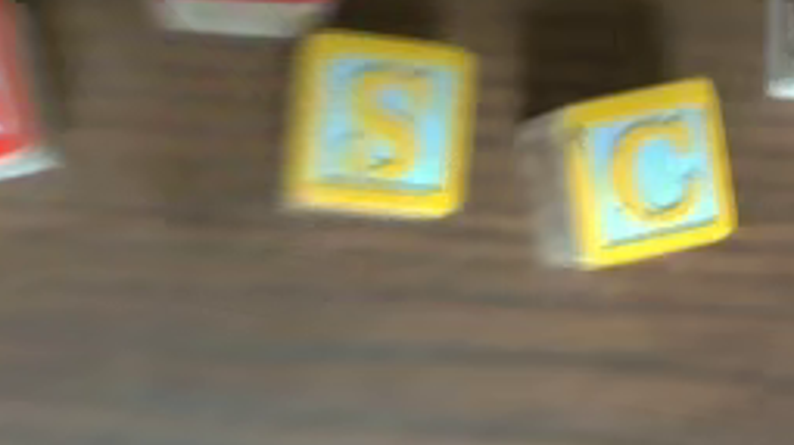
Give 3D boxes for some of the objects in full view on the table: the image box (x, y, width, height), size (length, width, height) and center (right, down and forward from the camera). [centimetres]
wooden letter block: [517, 78, 218, 190], [3.3, 3.0, 3.1], [4.3, -0.8, 20.6] cm

